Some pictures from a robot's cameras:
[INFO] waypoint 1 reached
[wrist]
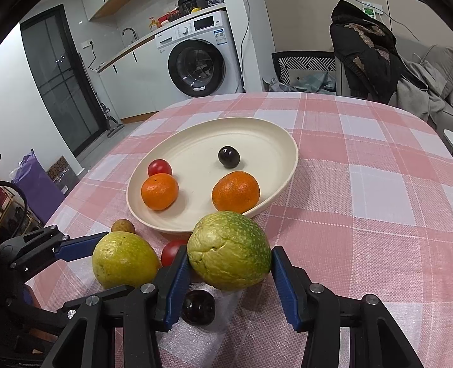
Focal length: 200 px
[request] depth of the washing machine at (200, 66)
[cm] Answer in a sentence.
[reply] Looking through the camera, the washing machine at (200, 66) is about 144.6 centimeters away.
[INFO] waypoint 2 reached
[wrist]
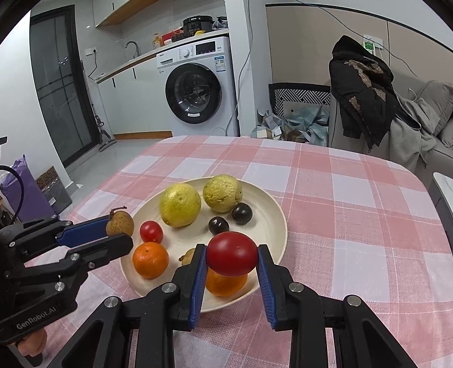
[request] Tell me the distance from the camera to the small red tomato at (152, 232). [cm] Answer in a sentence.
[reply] In camera coordinates, the small red tomato at (152, 232) has a depth of 21.1 centimeters.
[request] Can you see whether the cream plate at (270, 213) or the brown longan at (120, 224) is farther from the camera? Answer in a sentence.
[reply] Seen from the camera, of the cream plate at (270, 213) and the brown longan at (120, 224) the further one is the cream plate.
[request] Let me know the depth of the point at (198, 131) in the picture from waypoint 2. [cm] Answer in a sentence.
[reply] The distance between the lens and the point at (198, 131) in the picture from waypoint 2 is 146.2 centimeters.
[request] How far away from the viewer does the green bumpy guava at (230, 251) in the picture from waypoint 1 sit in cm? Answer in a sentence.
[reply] The distance between the camera and the green bumpy guava at (230, 251) in the picture from waypoint 1 comes out to 9.3 centimeters.
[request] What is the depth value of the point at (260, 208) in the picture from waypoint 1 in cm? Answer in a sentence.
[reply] From where the picture was taken, the point at (260, 208) in the picture from waypoint 1 is about 14.3 centimeters away.
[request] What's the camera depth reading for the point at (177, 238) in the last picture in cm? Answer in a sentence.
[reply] The point at (177, 238) in the last picture appears at a camera distance of 23.0 centimeters.
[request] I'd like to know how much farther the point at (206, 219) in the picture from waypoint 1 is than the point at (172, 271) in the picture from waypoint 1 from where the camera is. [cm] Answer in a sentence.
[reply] The depth of the point at (206, 219) in the picture from waypoint 1 exceeds that of the point at (172, 271) in the picture from waypoint 1 by 2.2 centimeters.
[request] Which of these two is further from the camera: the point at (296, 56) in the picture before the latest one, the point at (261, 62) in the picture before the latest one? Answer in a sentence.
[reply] Given the point at (296, 56) in the picture before the latest one and the point at (261, 62) in the picture before the latest one, the farther one from the lens is the point at (296, 56) in the picture before the latest one.
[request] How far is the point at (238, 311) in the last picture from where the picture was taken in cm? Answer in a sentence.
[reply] Judging by eye, the point at (238, 311) in the last picture is 15.1 centimeters from the camera.
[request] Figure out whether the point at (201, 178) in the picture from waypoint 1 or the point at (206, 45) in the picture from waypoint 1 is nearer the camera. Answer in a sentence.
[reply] Of the point at (201, 178) in the picture from waypoint 1 and the point at (206, 45) in the picture from waypoint 1, the one nearer the lens is the point at (201, 178) in the picture from waypoint 1.
